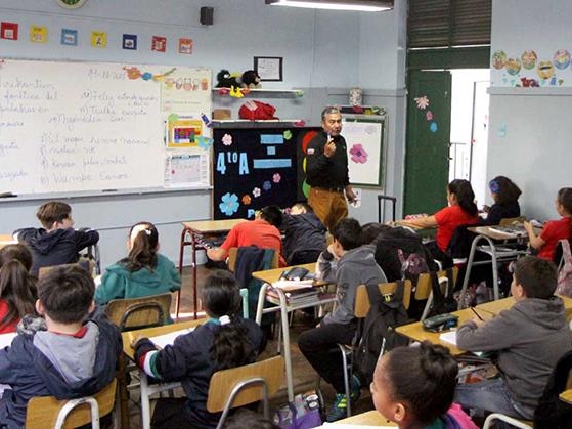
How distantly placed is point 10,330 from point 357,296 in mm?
1702

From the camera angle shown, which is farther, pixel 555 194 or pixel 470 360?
pixel 555 194

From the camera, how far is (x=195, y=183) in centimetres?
787

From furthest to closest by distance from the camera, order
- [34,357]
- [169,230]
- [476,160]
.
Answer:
1. [476,160]
2. [169,230]
3. [34,357]

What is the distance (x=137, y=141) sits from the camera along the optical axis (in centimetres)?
741

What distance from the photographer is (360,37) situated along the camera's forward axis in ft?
29.2

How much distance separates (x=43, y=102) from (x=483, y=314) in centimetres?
459

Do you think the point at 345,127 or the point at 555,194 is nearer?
the point at 555,194

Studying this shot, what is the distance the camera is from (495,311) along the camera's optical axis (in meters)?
3.94

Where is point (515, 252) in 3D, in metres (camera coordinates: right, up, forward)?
(1.90, -0.31, 6.19)

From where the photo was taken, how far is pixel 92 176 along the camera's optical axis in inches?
283

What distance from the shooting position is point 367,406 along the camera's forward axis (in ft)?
14.7

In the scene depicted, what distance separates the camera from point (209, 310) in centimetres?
322

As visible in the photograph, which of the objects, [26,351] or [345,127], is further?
[345,127]

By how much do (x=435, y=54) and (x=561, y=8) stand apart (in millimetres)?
1724

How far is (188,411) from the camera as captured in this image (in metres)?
3.16

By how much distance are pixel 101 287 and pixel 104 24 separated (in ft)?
12.0

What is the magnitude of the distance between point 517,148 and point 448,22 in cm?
170

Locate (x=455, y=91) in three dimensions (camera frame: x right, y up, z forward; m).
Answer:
(2.05, 1.48, 9.03)

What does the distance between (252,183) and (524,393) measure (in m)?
5.33

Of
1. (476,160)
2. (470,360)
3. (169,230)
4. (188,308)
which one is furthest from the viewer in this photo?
(476,160)

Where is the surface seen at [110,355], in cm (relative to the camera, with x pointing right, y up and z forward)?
(-66, -53, 287)

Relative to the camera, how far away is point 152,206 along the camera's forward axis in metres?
7.69
